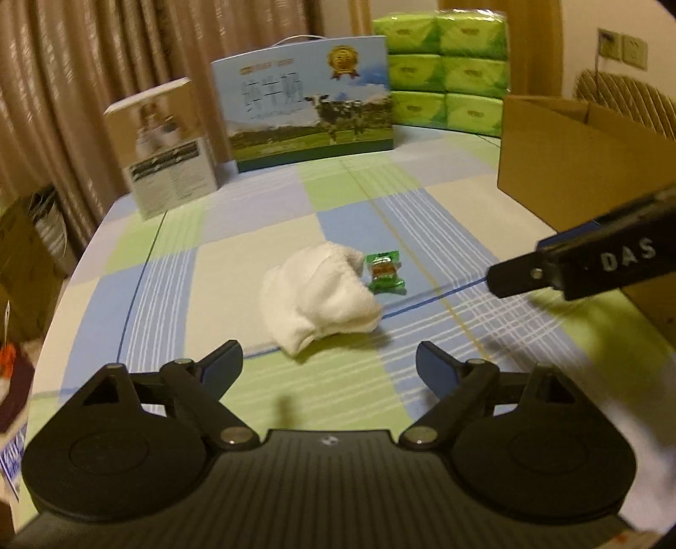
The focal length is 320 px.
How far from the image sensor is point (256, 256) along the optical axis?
327 millimetres

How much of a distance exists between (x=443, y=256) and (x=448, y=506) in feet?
0.892

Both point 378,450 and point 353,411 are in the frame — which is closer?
point 378,450

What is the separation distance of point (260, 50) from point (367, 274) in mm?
380

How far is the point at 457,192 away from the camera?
382 mm

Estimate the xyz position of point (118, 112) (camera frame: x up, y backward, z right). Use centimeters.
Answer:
(21.9, -32.8, -29.4)

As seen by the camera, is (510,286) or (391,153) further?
(391,153)

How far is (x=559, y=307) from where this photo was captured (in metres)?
0.221

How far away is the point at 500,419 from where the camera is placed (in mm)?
60

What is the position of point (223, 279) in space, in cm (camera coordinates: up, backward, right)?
(-1.1, -30.4, -10.6)

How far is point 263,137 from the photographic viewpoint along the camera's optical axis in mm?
481

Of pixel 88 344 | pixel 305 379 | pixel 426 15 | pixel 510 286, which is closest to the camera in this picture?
pixel 510 286

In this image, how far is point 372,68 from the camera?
0.423 meters

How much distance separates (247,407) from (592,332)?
0.280 metres

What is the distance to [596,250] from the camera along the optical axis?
0.281ft

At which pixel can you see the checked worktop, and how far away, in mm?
(178, 295), 294 mm

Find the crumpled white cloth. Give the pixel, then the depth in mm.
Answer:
[317,297], 208 mm

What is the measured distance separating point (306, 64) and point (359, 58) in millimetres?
83

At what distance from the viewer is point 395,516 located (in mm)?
39
